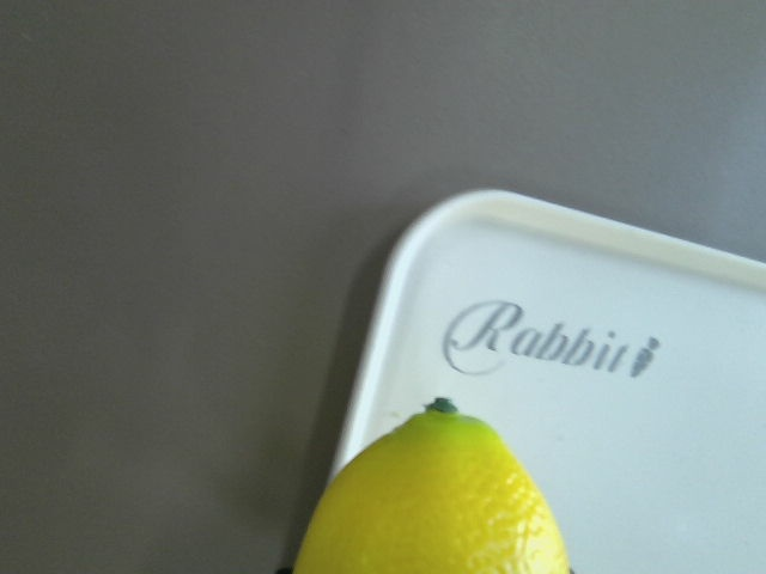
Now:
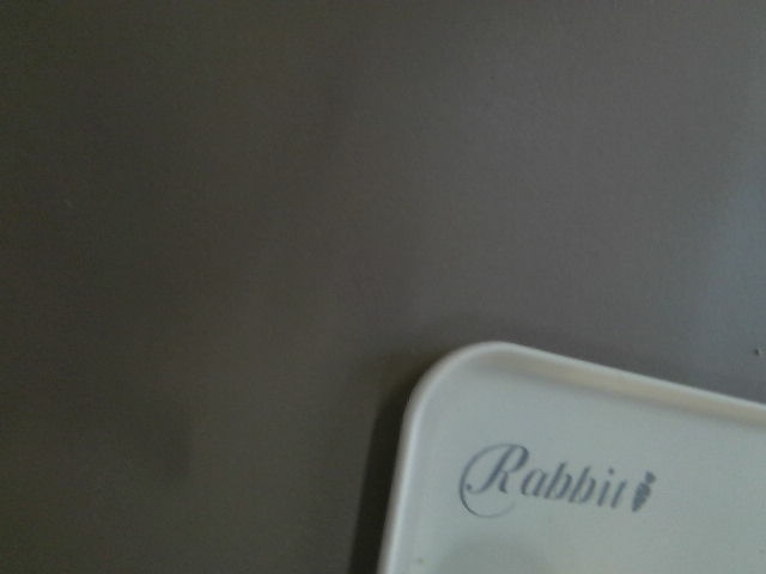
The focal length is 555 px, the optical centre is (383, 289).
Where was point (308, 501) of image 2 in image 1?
[285, 354]
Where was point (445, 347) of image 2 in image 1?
[436, 194]
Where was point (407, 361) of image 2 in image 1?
[393, 208]
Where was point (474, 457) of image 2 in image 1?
[466, 315]
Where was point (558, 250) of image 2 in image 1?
[565, 91]
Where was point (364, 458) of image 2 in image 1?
[345, 311]
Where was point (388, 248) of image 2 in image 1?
[371, 78]
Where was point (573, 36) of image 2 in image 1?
out of view
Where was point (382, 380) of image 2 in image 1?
[365, 228]
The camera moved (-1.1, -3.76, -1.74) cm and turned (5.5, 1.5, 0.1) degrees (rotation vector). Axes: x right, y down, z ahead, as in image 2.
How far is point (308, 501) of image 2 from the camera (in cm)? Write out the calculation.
Same point in image 1: (285, 354)
Lens distortion: small
Without the rotation = (285, 354) rotated by (-5.5, -1.5, -0.1) degrees = (268, 409)
Disparity in y = 409 - 501 = -92 px
Pixels from centre = 409 - 289 = 120 px
Depth = (focal length * move down - pixels from centre * move ahead) / disparity = (555 * (-3.76) - 120 * (-1.74)) / (-92) = (-2086.8 - (-208.8)) / (-92) = -1878 / (-92) = 20.4 cm
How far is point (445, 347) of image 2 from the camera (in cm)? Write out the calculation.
Same point in image 1: (436, 194)
Lens distortion: small
Without the rotation = (436, 194) rotated by (-5.5, -1.5, -0.1) degrees = (421, 248)
Disparity in y = 248 - 347 = -99 px
Pixels from centre = 248 - 289 = -41 px
Depth = (focal length * move down - pixels from centre * move ahead) / disparity = (555 * (-3.76) - (-41) * (-1.74)) / (-99) = (-2086.8 - 71.34) / (-99) = -2158.14 / (-99) = 21.8 cm
